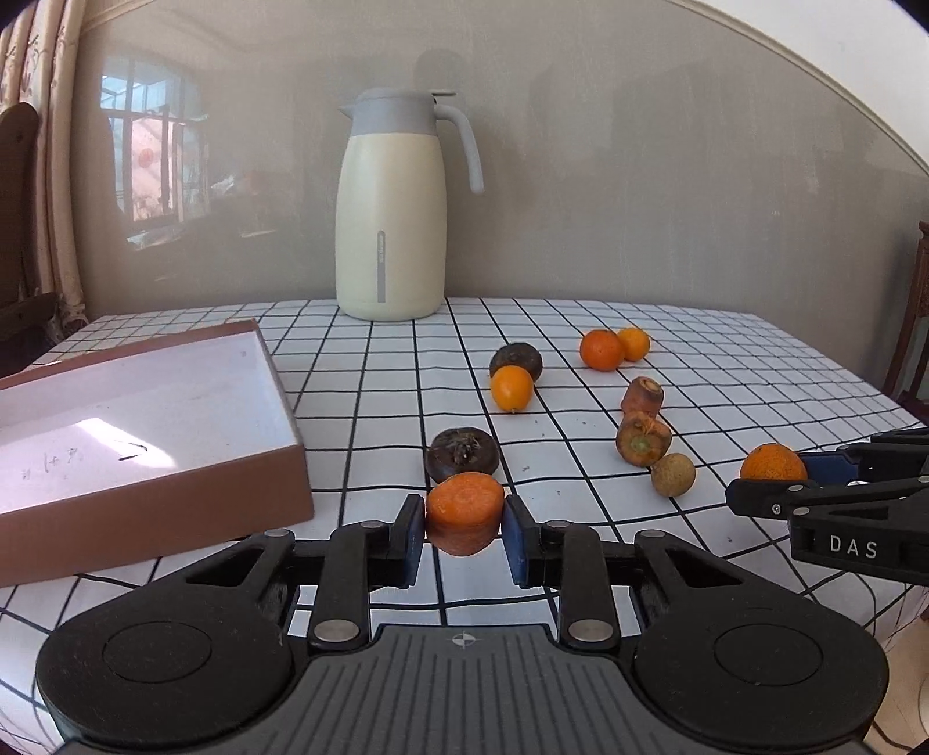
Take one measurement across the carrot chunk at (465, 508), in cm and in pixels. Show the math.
True span: about 2.8 cm
Edges: (465, 472), (465, 556)
Span in the image = 556 - 472 = 84 px
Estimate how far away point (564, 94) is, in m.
0.495
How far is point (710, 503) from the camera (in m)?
0.231
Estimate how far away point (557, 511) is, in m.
0.227
